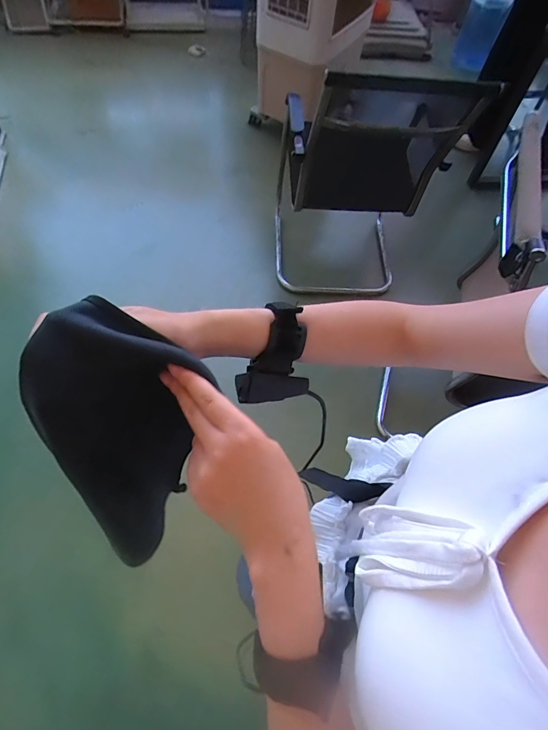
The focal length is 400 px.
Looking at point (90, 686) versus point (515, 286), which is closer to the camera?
point (515, 286)

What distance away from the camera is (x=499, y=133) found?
1.582 m

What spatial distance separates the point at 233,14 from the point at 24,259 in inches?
65.83

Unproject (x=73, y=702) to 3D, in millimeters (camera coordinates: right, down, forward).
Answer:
(-508, 858, 1011)

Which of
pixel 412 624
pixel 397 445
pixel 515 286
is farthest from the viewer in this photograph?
pixel 515 286

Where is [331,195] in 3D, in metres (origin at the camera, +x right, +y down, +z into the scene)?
(0.194, -0.570, 1.333)

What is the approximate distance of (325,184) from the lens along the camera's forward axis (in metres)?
1.287

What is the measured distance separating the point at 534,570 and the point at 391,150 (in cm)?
120.9

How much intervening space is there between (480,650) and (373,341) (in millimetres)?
247

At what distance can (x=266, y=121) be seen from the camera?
1.968 meters

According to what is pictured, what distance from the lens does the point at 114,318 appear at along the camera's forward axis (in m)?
0.286

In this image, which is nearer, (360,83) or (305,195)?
(360,83)

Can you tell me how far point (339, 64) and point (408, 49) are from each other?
1.616ft

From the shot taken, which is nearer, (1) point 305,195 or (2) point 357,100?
(2) point 357,100

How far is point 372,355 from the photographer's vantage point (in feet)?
1.261

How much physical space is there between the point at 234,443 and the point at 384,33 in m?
2.277

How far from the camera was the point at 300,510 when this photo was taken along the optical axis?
0.278 m

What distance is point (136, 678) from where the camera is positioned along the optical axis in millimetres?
1007

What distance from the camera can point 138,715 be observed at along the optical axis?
3.231ft

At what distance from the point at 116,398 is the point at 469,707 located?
308 millimetres

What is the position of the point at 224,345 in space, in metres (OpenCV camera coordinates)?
(-0.044, -0.017, 0.350)

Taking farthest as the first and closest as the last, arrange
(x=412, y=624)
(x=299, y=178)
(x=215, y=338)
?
(x=299, y=178)
(x=215, y=338)
(x=412, y=624)

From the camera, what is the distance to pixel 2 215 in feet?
6.333
